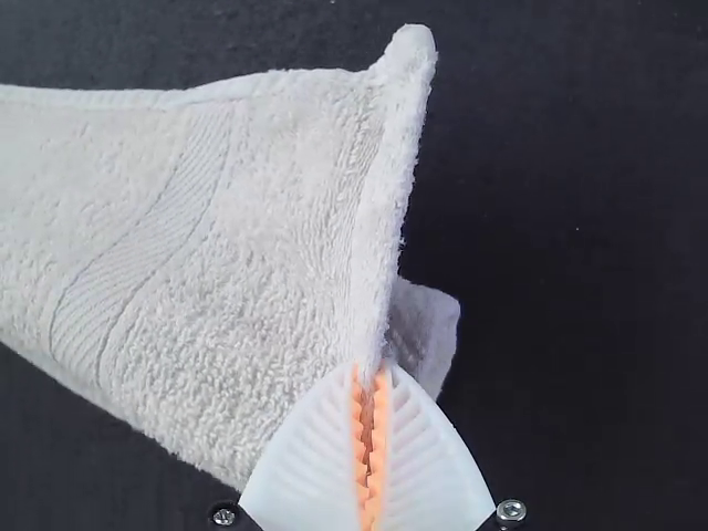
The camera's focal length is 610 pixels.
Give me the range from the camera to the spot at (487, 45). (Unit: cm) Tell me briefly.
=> The spot at (487, 45) has a depth from the camera of 18.6 cm.
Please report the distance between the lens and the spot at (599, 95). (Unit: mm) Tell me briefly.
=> The z-distance from the camera to the spot at (599, 95) is 174 mm.
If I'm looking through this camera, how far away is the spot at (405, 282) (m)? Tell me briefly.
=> The range from the camera to the spot at (405, 282) is 0.184 m.
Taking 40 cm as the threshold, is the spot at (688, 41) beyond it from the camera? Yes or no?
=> No.
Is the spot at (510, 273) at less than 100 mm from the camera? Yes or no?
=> No.
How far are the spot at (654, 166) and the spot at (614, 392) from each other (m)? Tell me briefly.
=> The distance of the spot at (654, 166) from the spot at (614, 392) is about 0.070 m.
